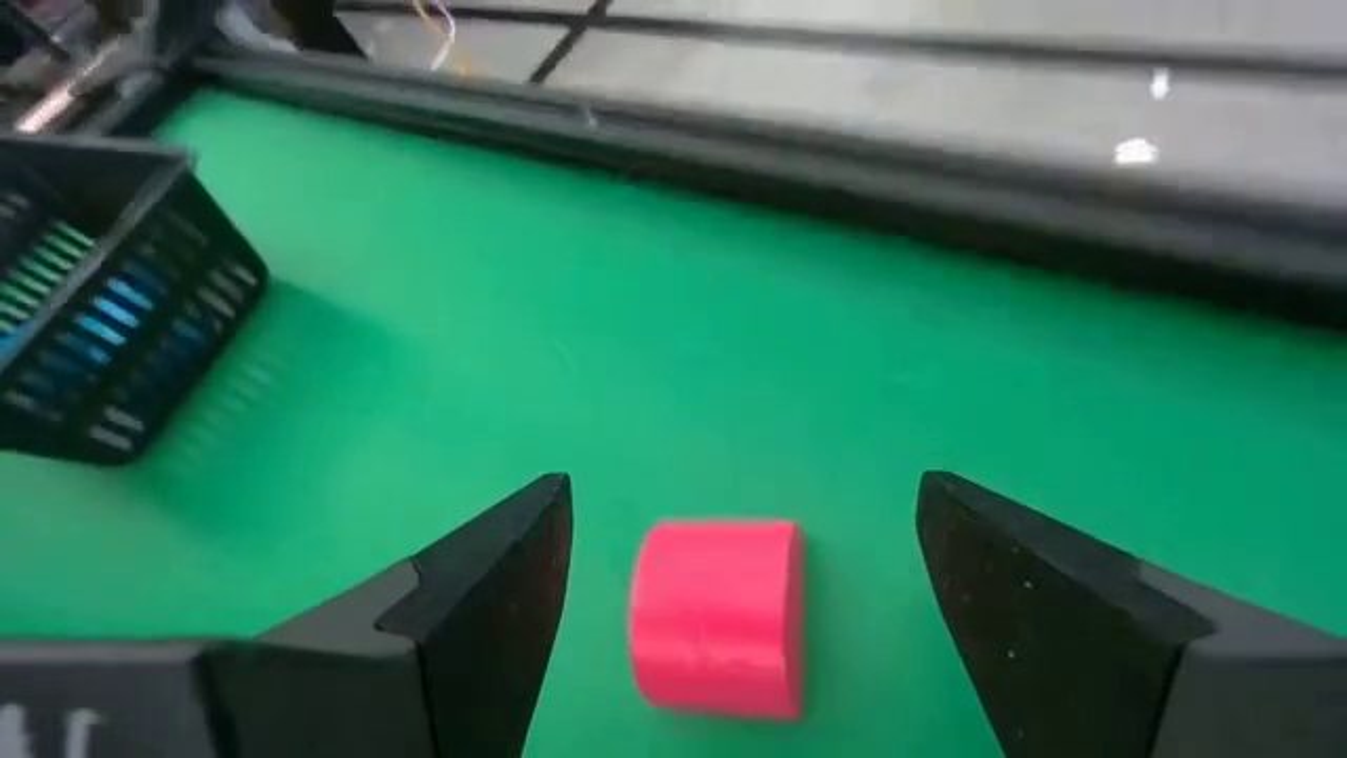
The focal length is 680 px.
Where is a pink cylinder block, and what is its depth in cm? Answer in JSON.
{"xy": [716, 613], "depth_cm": 12.9}
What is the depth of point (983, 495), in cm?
9.5
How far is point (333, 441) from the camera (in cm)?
21.5
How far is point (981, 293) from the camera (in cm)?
16.7
